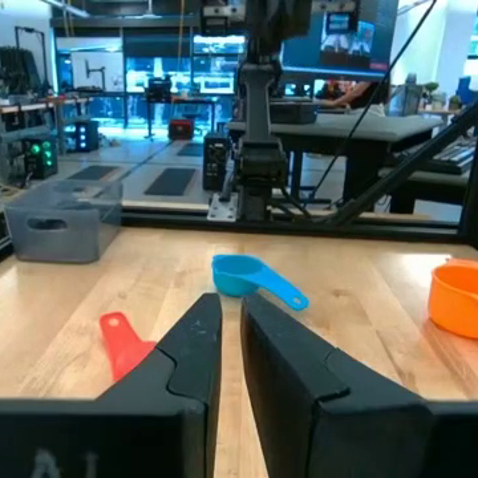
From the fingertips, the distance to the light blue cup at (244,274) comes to 399 mm.
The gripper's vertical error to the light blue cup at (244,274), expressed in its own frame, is 151 mm down.
